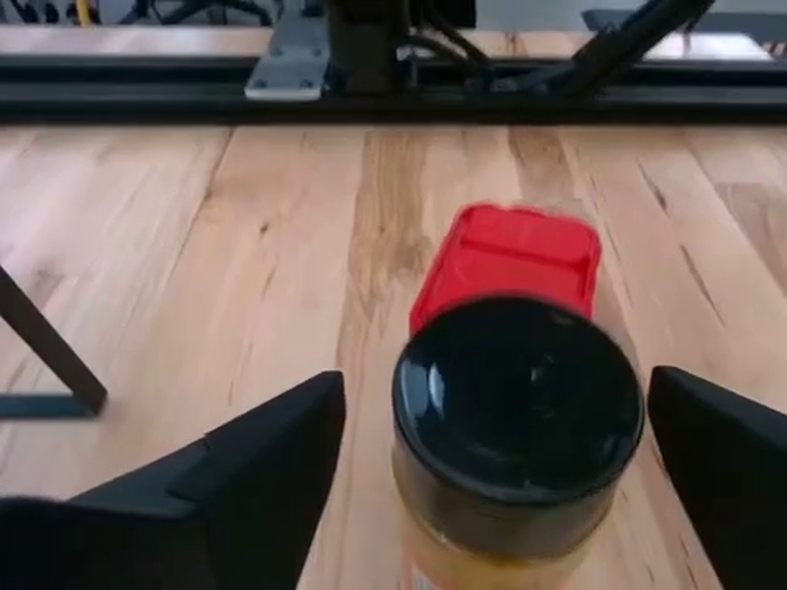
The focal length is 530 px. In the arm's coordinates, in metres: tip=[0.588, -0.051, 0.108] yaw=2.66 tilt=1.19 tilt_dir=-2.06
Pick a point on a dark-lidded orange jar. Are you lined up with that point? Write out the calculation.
Dark-lidded orange jar: pixel (520, 412)
Spot straight below the gripper: (505, 393)
Gap right in the image ≈ 0.000 m
Gap up in the image ≈ -0.016 m
Image right, in the arm's axes = (cos(yaw), sin(yaw)) = (cos(2.66), sin(2.66)) = (-0.886, 0.463)
Image up, in the arm's axes = (-sin(yaw), cos(yaw)) = (-0.463, -0.886)
Move = gap right · image right + gap up · image up = 0.000 · (-0.886, 0.463) + (-0.016) · (-0.463, -0.886) = (0.007, 0.014) m
Target = tip + move = (0.588, -0.051) + (0.007, 0.014) = (0.595, -0.037) m
Distance to move = √(0.007² + 0.014²) = 0.016 m
Lined up (within 0.02 m)? 0.016 < 0.02, so yes
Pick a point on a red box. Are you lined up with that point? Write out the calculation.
Red box: pixel (520, 251)
Spot straight below the gripper: (505, 393)
Gap right in the image ≈ 0.010 m
Gap up in the image ≈ 0.061 m
Image right, in the arm's axes = (cos(yaw), sin(yaw)) = (cos(2.66), sin(2.66)) = (-0.886, 0.463)
Image up, in the arm's axes = (-sin(yaw), cos(yaw)) = (-0.463, -0.886)
Move = gap right · image right + gap up · image up = 0.010 · (-0.886, 0.463) + 0.061 · (-0.463, -0.886) = (-0.037, -0.049) m
Target = tip + move = (0.588, -0.051) + (-0.037, -0.049) = (0.551, -0.100) m
Distance to move = √((-0.037)² + (-0.049)²) = 0.061 m
Lined up (within 0.02 m)? 0.061 ≥ 0.02, so no
